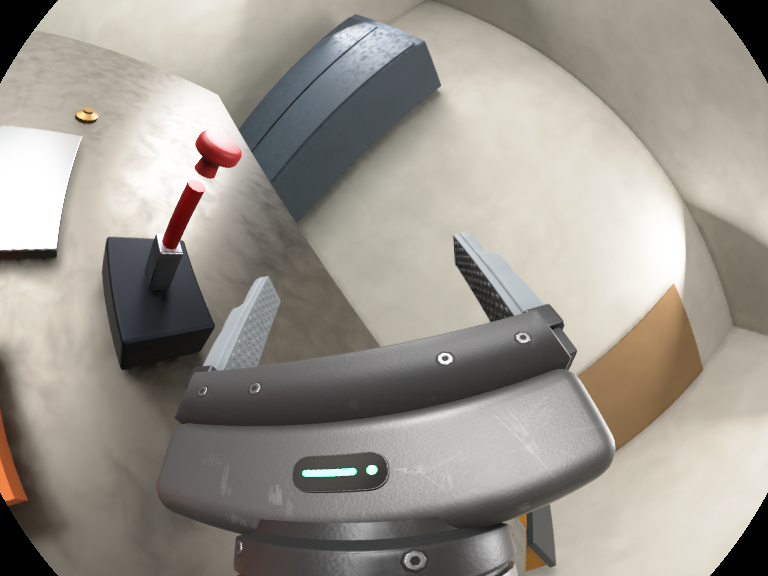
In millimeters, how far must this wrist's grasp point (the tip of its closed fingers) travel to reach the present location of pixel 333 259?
2136

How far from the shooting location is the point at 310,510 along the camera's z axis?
3.4 cm

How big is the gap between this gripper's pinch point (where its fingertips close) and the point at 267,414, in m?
0.107

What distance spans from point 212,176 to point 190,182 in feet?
0.066

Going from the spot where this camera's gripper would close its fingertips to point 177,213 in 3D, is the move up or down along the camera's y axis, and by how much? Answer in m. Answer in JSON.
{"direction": "up", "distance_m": 0.045}

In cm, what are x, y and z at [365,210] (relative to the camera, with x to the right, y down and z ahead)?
(-15.3, -63.9, 209.5)

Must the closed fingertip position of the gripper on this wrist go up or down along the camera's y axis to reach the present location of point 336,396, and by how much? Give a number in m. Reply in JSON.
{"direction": "down", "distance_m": 0.036}

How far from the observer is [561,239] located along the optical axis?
154.6 centimetres

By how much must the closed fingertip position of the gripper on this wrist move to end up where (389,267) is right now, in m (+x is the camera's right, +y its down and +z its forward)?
(0.056, -0.149, 1.893)

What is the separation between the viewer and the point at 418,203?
1928mm

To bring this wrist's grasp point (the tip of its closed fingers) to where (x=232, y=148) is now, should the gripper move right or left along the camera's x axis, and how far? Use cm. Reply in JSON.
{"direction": "left", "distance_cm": 8.9}

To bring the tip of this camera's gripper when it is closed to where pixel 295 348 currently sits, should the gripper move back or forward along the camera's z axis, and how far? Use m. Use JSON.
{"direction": "forward", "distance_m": 0.210}

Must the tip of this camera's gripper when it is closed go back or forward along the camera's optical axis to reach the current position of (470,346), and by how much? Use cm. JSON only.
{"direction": "back", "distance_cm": 9.1}

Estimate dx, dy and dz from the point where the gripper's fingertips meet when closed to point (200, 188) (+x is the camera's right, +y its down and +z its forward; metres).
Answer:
(-0.120, -0.061, -0.003)

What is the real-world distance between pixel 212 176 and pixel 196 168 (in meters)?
0.014

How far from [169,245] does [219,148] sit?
0.095 m

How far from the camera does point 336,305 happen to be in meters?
0.532

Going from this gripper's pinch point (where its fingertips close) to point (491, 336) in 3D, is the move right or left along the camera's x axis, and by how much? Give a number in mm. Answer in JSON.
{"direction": "right", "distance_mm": 41}

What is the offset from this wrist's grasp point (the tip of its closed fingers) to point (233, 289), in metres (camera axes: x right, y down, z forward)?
(-0.202, 0.013, 0.182)

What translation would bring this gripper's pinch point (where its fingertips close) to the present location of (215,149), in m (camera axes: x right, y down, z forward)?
(-0.091, -0.075, -0.029)
